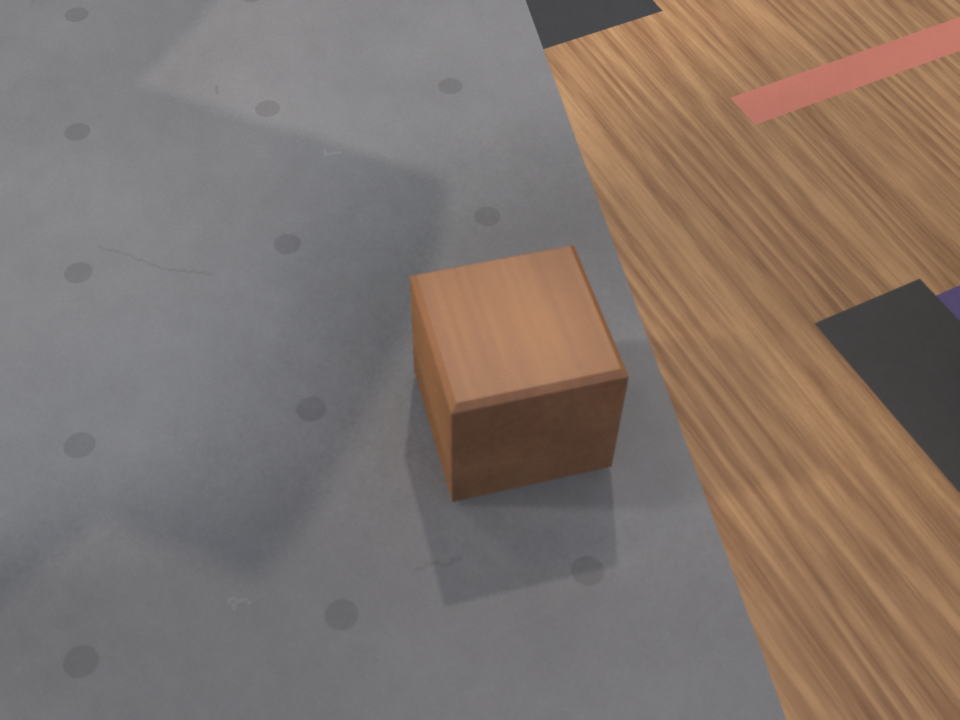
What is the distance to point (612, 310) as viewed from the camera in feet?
0.93

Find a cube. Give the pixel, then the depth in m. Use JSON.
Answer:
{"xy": [516, 371], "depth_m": 0.229}

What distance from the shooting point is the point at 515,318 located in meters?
0.24

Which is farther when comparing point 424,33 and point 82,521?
point 424,33

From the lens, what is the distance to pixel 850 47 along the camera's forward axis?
0.34m

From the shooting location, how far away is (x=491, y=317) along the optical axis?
0.777ft

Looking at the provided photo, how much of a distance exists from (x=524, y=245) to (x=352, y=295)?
0.04 meters

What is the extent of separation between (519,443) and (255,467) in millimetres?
58

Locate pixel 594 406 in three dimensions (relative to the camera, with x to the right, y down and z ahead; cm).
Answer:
(2.2, 0.9, 23.6)

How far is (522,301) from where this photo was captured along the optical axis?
0.786 ft

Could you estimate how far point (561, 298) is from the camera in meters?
0.24

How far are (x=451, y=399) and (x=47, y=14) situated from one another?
0.20 metres

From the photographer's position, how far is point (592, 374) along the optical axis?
0.23 meters

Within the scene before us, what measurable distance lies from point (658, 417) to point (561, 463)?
29 millimetres

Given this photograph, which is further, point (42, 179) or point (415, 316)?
point (42, 179)

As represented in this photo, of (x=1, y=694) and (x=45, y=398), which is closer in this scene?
(x=1, y=694)

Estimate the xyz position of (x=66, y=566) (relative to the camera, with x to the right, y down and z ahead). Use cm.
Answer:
(-8.2, 4.1, 24.2)

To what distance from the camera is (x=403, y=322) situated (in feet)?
0.92
